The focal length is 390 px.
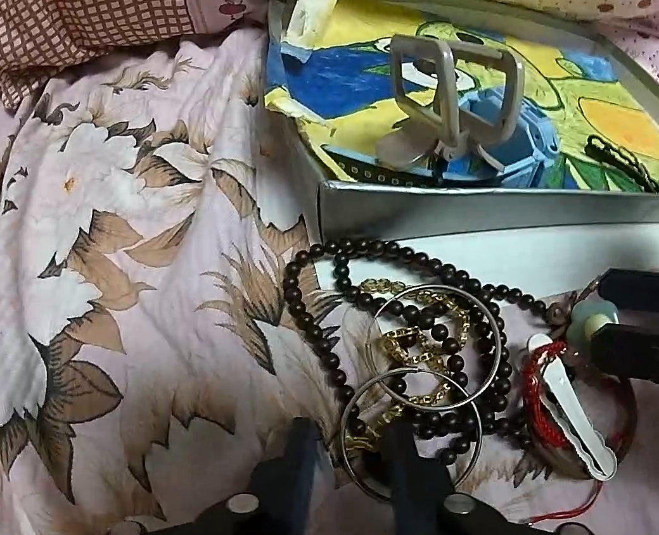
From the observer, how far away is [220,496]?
96 mm

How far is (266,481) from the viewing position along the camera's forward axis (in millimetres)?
84

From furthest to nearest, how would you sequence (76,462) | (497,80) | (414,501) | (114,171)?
(497,80) → (114,171) → (76,462) → (414,501)

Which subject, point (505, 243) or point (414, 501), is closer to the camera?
point (414, 501)

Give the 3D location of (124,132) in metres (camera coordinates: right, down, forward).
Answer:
(-0.122, -0.086, 0.202)

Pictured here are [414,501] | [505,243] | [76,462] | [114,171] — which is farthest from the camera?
[114,171]

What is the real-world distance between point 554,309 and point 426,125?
86mm

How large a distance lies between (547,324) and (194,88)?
24.1 cm

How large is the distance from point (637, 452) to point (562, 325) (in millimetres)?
61

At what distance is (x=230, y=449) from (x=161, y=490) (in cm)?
2.6

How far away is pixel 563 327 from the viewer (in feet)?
0.42

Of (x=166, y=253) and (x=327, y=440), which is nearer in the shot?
(x=327, y=440)

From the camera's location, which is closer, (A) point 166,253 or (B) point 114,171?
(A) point 166,253

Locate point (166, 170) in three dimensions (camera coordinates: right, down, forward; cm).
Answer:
(-8.0, -5.0, 17.7)

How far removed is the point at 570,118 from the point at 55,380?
0.33 m

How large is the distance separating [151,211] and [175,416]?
0.309ft

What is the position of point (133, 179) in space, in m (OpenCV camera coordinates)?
(-0.097, -0.047, 0.175)

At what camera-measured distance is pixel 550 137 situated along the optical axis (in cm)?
14.6

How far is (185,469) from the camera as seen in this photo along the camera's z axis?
0.328ft

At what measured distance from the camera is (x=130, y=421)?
105 millimetres

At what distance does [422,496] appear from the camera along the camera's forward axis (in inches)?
2.86

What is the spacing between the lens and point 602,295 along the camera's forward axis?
138mm

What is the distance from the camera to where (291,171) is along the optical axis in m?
0.17
